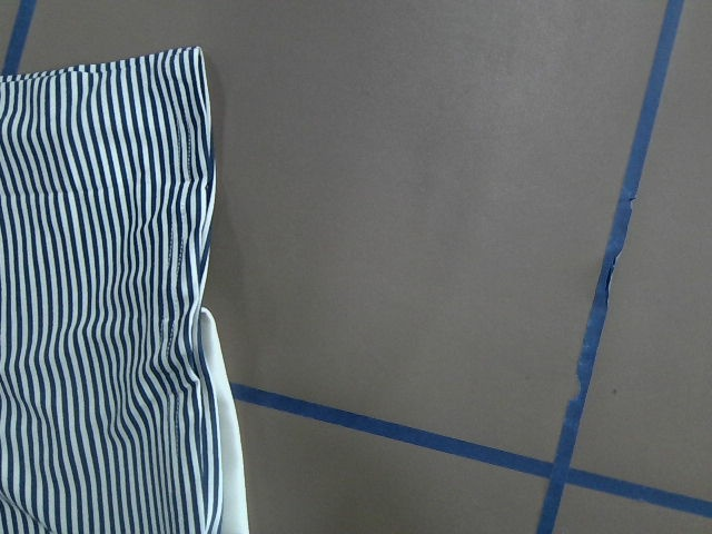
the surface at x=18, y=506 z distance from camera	0.307 meters
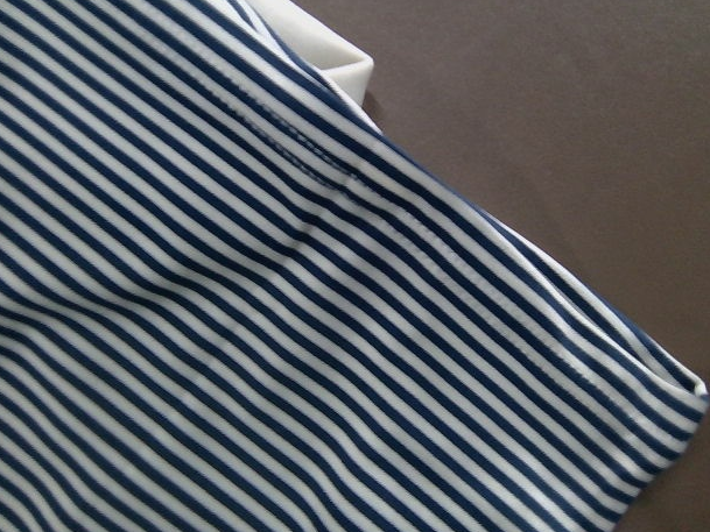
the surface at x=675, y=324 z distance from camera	0.165 meters
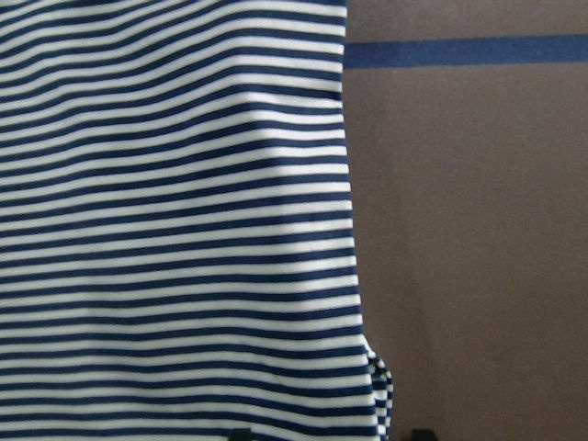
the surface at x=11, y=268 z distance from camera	0.178 meters
